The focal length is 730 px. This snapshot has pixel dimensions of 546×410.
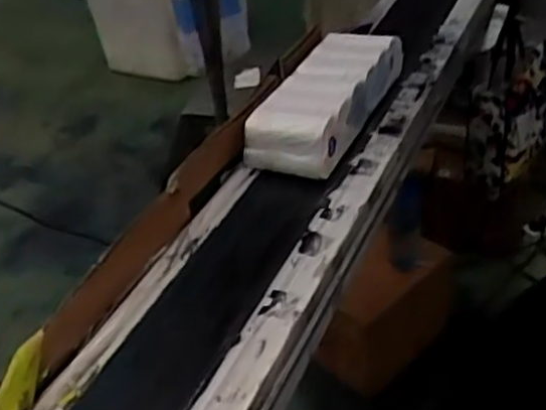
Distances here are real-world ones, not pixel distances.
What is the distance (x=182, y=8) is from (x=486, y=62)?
85.3 cm

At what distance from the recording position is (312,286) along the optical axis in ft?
3.16

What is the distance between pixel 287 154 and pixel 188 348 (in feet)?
1.25

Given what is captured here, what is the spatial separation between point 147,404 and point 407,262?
100.8 centimetres

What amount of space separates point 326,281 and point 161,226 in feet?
0.79

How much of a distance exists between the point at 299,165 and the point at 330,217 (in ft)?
0.37

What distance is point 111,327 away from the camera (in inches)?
36.71

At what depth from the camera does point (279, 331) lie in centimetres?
89.6

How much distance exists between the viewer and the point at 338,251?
1029 millimetres

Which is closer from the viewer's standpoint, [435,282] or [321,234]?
[321,234]

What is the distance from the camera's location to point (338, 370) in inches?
69.47

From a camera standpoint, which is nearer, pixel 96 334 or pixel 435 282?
pixel 96 334

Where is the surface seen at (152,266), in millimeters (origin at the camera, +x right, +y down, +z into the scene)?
(-166, 84, 1010)

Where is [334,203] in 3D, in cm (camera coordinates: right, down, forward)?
(9.3, -0.2, 111.1)

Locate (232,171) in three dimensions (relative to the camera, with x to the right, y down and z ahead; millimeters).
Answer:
(-65, -53, 1184)

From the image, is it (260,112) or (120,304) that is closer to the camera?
(120,304)

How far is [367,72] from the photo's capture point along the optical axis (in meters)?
1.30

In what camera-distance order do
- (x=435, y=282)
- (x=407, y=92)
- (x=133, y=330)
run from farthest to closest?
1. (x=435, y=282)
2. (x=407, y=92)
3. (x=133, y=330)

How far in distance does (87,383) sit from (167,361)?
0.09 metres

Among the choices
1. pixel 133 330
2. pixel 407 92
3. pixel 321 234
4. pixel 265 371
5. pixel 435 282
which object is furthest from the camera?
pixel 435 282

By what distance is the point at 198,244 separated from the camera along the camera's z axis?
41.45 inches

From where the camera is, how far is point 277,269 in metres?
1.01

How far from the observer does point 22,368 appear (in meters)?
0.81
